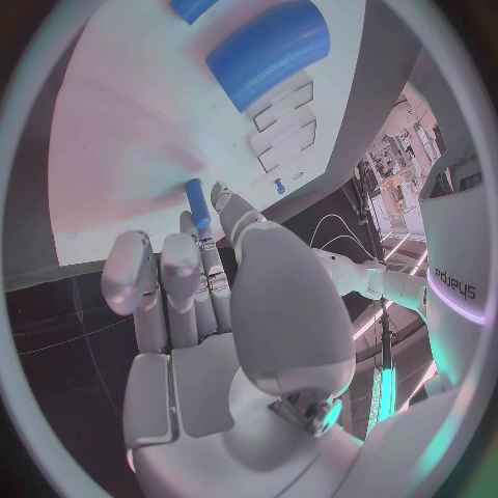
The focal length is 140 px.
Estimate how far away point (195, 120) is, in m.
0.088
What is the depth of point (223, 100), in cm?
8.2
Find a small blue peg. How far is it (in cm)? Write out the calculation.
Position in the image: (196, 203)
Edges: (192, 180), (204, 229)
Apparent span = sqrt((204 - 192)^2 + (229 - 180)^2) = 50 px
Physical span: about 4.7 cm
Distance from the camera = focal length * physical span / apparent span = 140 * 4.7 / 50 = 13.2 cm
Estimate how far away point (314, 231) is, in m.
0.655
